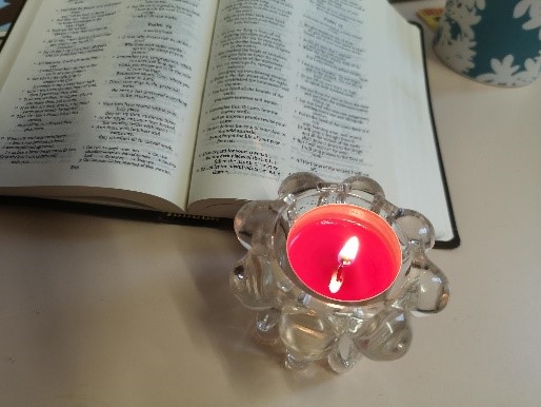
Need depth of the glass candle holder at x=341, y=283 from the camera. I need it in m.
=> 0.264
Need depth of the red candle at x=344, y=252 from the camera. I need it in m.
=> 0.265
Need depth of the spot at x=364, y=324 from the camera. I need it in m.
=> 0.245
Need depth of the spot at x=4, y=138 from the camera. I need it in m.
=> 0.305
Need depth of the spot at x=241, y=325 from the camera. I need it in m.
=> 0.276
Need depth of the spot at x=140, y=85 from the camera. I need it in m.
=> 0.316
